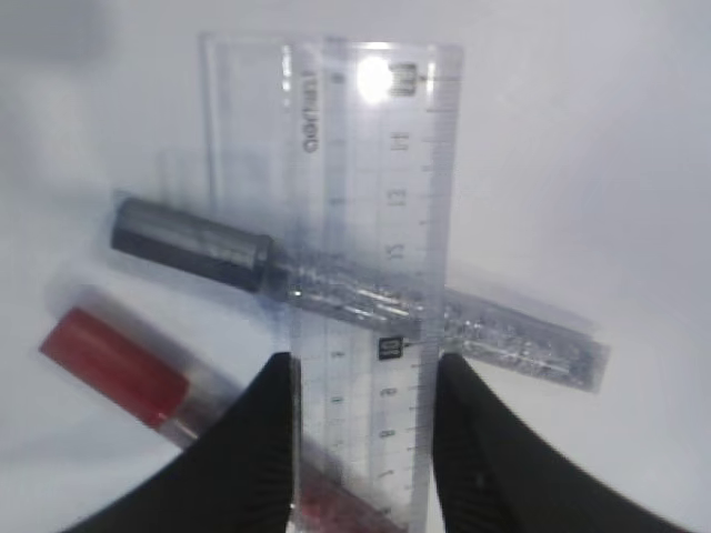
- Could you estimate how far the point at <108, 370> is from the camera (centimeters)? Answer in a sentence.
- The point at <108, 370> sits 12.9 cm from the camera.
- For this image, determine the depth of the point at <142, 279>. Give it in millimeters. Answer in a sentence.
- From where the picture was taken, the point at <142, 279> is about 131 mm away.
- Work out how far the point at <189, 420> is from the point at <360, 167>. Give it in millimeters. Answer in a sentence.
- From the point at <189, 420> to the point at <360, 167> it is 80 mm.
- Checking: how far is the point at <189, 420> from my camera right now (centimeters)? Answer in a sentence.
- Relative to the camera, the point at <189, 420> sits at a depth of 13.9 cm.
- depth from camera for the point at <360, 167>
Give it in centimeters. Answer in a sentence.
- The point at <360, 167> appears at a camera distance of 10.8 cm.
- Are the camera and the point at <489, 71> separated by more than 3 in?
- yes
